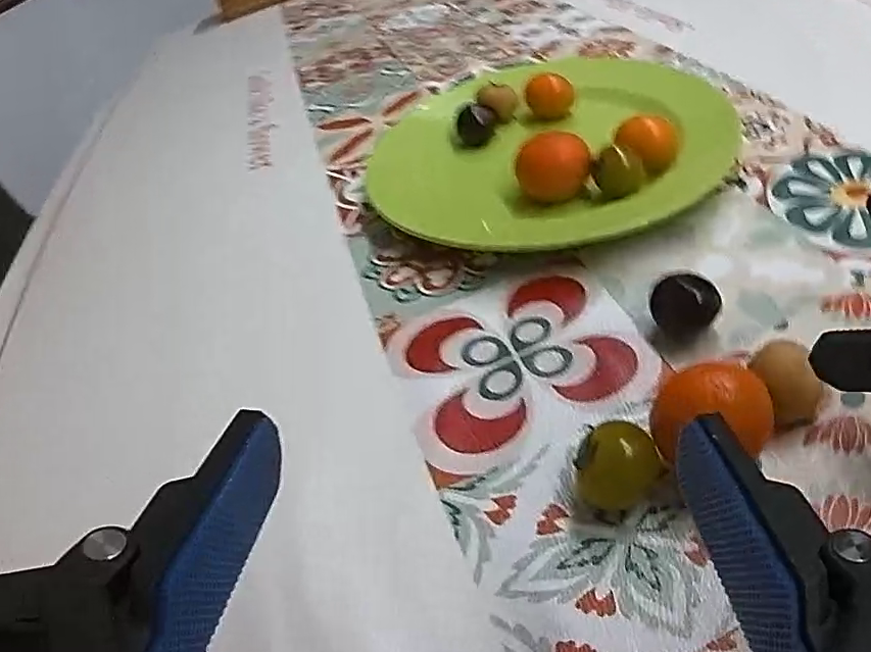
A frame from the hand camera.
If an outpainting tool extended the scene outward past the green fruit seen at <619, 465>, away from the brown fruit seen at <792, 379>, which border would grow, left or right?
left
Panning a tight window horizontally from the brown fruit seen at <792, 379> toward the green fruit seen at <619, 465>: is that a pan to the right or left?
left
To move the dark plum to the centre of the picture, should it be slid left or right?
left
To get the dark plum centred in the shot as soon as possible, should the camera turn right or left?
right
